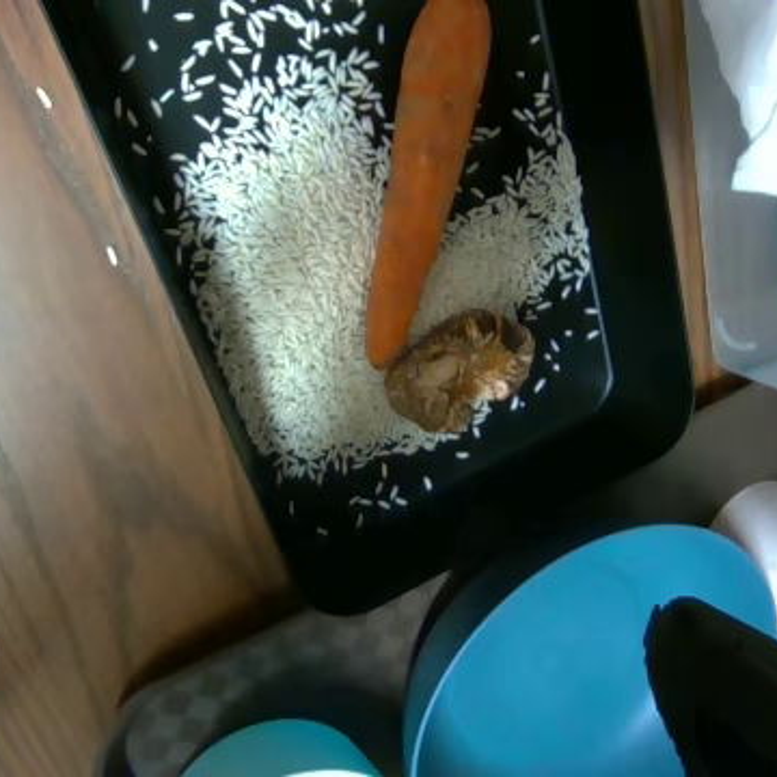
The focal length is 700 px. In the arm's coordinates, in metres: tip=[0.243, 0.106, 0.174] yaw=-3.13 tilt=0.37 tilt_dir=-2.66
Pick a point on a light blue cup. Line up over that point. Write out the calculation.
Light blue cup: at (294, 743)
Where the gripper would land: (157, 345)
Gap right in the picture ≈ 0.045 m
Gap up in the picture ≈ -0.175 m
Picture right, in the arm's axes = (cos(yaw), sin(yaw)) = (cos(-3.13), sin(-3.13)) = (-1.000, -0.012)
Picture up, in the arm's axes = (-sin(yaw), cos(yaw)) = (0.012, -1.000)
Move = gap right × picture right + gap up × picture up = 0.045 × (-1.000, -0.012) + (-0.175) × (0.012, -1.000) = (-0.047, 0.174) m
New position = tip + move = (0.243, 0.106) + (-0.047, 0.174) = (0.196, 0.280) m
Length of the move = √((-0.047)² + 0.174²) = 0.180 m
Already lined up (within 0.02 m)? 0.180 ≥ 0.02, so no
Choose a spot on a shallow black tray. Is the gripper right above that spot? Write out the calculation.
Shallow black tray: at (601, 424)
Where the gripper would land: (157, 345)
Gap right in the picture ≈ 0.199 m
Gap up in the picture ≈ -0.048 m
Picture right, in the arm's axes = (cos(yaw), sin(yaw)) = (cos(-3.13), sin(-3.13)) = (-1.000, -0.012)
Picture up, in the arm's axes = (-sin(yaw), cos(yaw)) = (0.012, -1.000)
Move = gap right × picture right + gap up × picture up = 0.199 × (-1.000, -0.012) + (-0.048) × (0.012, -1.000) = (-0.200, 0.046) m
New position = tip + move = (0.243, 0.106) + (-0.200, 0.046) = (0.043, 0.152) m
Length of the move = √((-0.200)² + 0.046²) = 0.205 m
Lined up (within 0.02 m)? 0.205 ≥ 0.02, so no
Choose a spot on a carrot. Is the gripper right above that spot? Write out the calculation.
Carrot: at (452, 35)
Where the gripper would land: (157, 345)
Gap right in the picture ≈ 0.099 m
Gap up in the picture ≈ 0.107 m
Picture right, in the arm's axes = (cos(yaw), sin(yaw)) = (cos(-3.13), sin(-3.13)) = (-1.000, -0.012)
Picture up, in the arm's axes = (-sin(yaw), cos(yaw)) = (0.012, -1.000)
Move = gap right × picture right + gap up × picture up = 0.099 × (-1.000, -0.012) + 0.107 × (0.012, -1.000) = (-0.098, -0.108) m
New position = tip + move = (0.243, 0.106) + (-0.098, -0.108) = (0.145, -0.002) m
Length of the move = √((-0.098)² + (-0.108)²) = 0.146 m
Lined up (within 0.02 m)? 0.146 ≥ 0.02, so no
